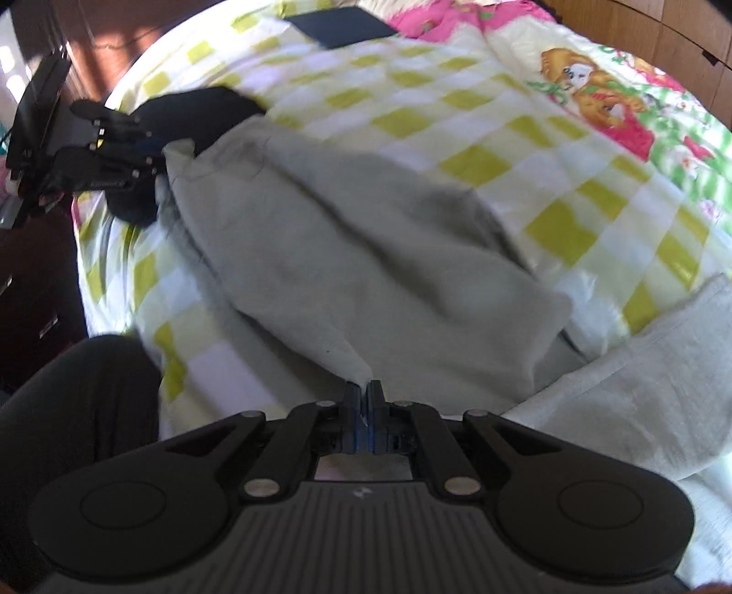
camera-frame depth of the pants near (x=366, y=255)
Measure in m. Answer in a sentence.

The camera's distance to the pants near (x=366, y=255) comes out to 0.215 meters.

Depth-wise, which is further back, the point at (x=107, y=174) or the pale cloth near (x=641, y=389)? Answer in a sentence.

For the point at (x=107, y=174) versus the pale cloth near (x=641, y=389), the deeper object is the point at (x=107, y=174).

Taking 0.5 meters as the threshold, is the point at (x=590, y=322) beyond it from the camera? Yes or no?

No

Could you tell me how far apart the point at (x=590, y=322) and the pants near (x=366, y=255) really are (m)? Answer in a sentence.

A string stretched from the point at (x=590, y=322) to the pants near (x=366, y=255) would measure 0.172 meters.

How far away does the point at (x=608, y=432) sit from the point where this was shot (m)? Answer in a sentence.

The point at (x=608, y=432) has a depth from the camera of 0.155 meters.

